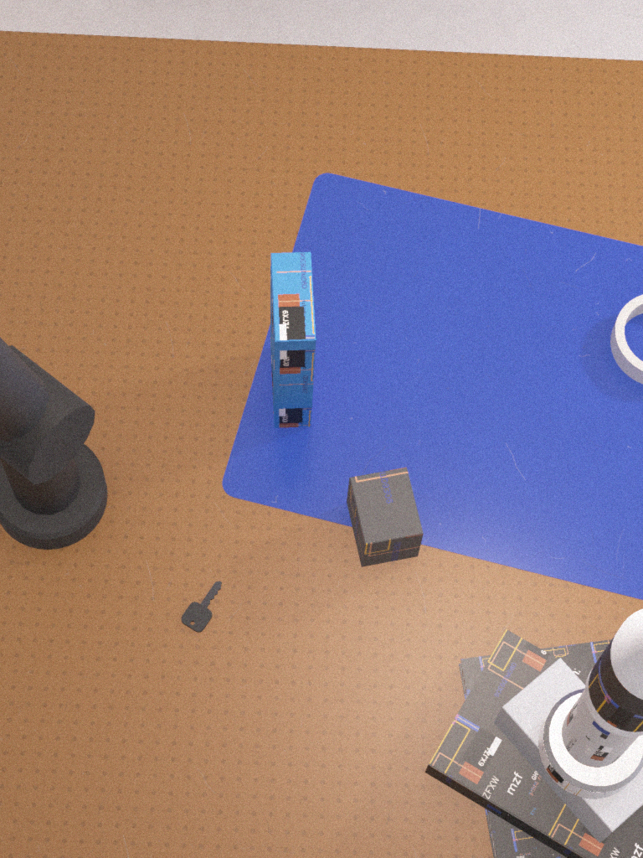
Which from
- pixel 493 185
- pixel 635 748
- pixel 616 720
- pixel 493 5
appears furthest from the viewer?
pixel 493 5

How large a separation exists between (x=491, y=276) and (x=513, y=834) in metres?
0.560

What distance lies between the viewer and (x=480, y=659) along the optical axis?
1.423m

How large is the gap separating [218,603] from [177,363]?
0.251m

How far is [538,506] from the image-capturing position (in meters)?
1.503

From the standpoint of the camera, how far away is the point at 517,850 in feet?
4.443

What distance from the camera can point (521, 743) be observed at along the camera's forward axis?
133.7cm

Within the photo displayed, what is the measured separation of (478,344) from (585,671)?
1.139 ft

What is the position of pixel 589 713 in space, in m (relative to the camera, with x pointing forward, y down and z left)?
(1.167, 0.210, -0.198)

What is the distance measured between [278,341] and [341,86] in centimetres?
44.7

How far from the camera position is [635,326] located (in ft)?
5.205

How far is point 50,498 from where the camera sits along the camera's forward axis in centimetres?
141.6

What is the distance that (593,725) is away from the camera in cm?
117.3

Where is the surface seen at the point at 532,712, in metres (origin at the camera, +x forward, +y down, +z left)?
(1.316, 0.236, -0.175)

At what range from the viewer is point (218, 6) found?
2495 millimetres

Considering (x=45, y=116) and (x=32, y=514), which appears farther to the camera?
(x=45, y=116)

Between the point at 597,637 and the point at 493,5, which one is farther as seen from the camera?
the point at 493,5
